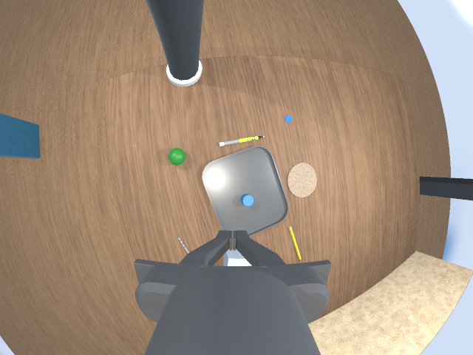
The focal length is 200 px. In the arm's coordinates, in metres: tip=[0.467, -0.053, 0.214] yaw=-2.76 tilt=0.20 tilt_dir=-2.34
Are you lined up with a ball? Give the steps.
Ball: pixel (177, 156)
Going straight down, the gripper lands at: (210, 196)
Offset right in the picture: about -0.076 m
Offset up in the picture: about 0.090 m
Picture right, in the arm's axes = (cos(yaw), sin(yaw)) = (cos(-2.76), sin(-2.76)) = (-0.928, -0.372)
Picture up, in the arm's axes = (-sin(yaw), cos(yaw)) = (0.372, -0.928)
Move = offset right * picture right + offset up * picture up = -0.076 * (-0.928, -0.372) + 0.090 * (0.372, -0.928) = (0.104, -0.055) m
Goal = tip + move = (0.467, -0.053) + (0.104, -0.055) = (0.571, -0.108) m
Length of the move = sqrt(0.104^2 + (-0.055)^2) = 0.118 m
Lined up (within 0.02 m)? 0.118 >= 0.02, so no
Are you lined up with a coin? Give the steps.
Coin: pixel (288, 118)
Going straight down, the gripper lands at: (210, 196)
Offset right in the picture: about 0.203 m
Offset up in the picture: about 0.202 m
Picture right, in the arm's axes = (cos(yaw), sin(yaw)) = (cos(-2.76), sin(-2.76)) = (-0.928, -0.372)
Picture up, in the arm's axes = (-sin(yaw), cos(yaw)) = (0.372, -0.928)
Move = offset right * picture right + offset up * picture up = 0.203 * (-0.928, -0.372) + 0.202 * (0.372, -0.928) = (-0.113, -0.263) m
Goal = tip + move = (0.467, -0.053) + (-0.113, -0.263) = (0.354, -0.316) m
Length of the move = sqrt((-0.113)^2 + (-0.263)^2) = 0.286 m
Lined up (within 0.02 m)? 0.286 >= 0.02, so no
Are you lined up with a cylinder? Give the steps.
Cylinder: pixel (247, 200)
Going straight down, the gripper lands at: (210, 196)
Offset right in the picture: about 0.083 m
Offset up in the picture: about -0.008 m
Picture right, in the arm's axes = (cos(yaw), sin(yaw)) = (cos(-2.76), sin(-2.76)) = (-0.928, -0.372)
Picture up, in the arm's axes = (-sin(yaw), cos(yaw)) = (0.372, -0.928)
Move = offset right * picture right + offset up * picture up = 0.083 * (-0.928, -0.372) + (-0.008) * (0.372, -0.928) = (-0.080, -0.023) m
Goal = tip + move = (0.467, -0.053) + (-0.080, -0.023) = (0.387, -0.076) m
Length of the move = sqrt((-0.080)^2 + (-0.023)^2) = 0.083 m
Lined up (within 0.02 m)? 0.083 >= 0.02, so no
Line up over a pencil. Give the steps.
Pencil: pixel (295, 242)
Going straight down, the gripper lands at: (210, 196)
Offset right in the picture: about 0.230 m
Offset up in the picture: about -0.136 m
Picture right, in the arm's axes = (cos(yaw), sin(yaw)) = (cos(-2.76), sin(-2.76)) = (-0.928, -0.372)
Picture up, in the arm's axes = (-sin(yaw), cos(yaw)) = (0.372, -0.928)
Move = offset right * picture right + offset up * picture up = 0.230 * (-0.928, -0.372) + (-0.136) * (0.372, -0.928) = (-0.264, 0.041) m
Goal = tip + move = (0.467, -0.053) + (-0.264, 0.041) = (0.203, -0.012) m
Length of the move = sqrt((-0.264)^2 + 0.041^2) = 0.267 m
Lined up before moving (within 0.02 m)? 0.267 >= 0.02, so no
